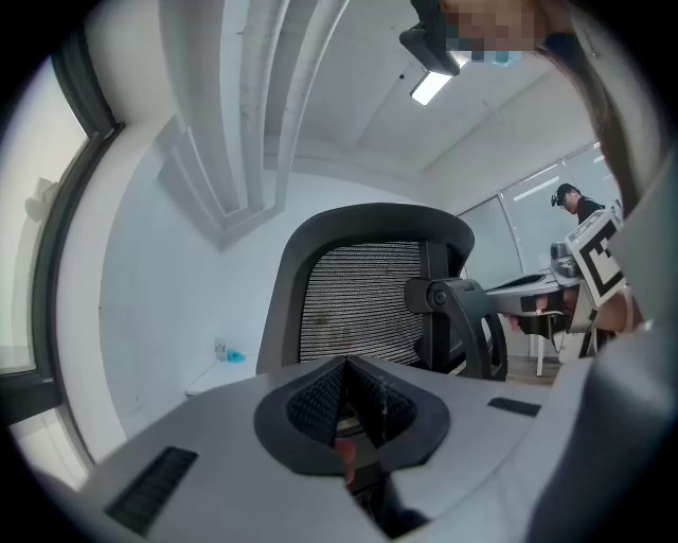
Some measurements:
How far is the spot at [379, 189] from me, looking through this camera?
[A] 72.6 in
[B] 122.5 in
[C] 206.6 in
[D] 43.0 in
[A]
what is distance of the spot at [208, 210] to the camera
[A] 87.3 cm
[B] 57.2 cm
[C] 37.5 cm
[A]
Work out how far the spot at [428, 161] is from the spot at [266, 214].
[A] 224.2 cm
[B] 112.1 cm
[A]
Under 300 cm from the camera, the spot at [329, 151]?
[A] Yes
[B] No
[A]
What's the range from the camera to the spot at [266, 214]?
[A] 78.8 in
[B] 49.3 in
[B]
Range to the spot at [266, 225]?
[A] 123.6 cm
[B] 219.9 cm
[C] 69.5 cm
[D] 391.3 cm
[A]
